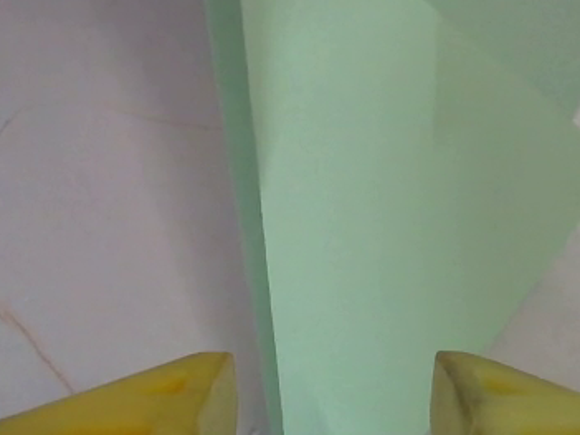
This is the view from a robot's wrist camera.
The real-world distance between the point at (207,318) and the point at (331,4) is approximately 3 inches.
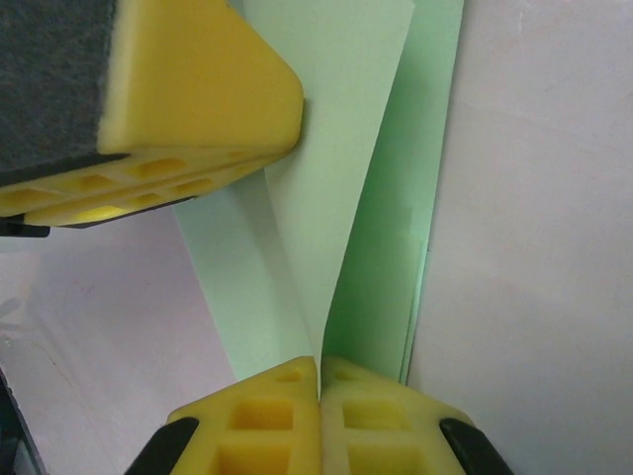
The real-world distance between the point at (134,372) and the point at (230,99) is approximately 5 inches.
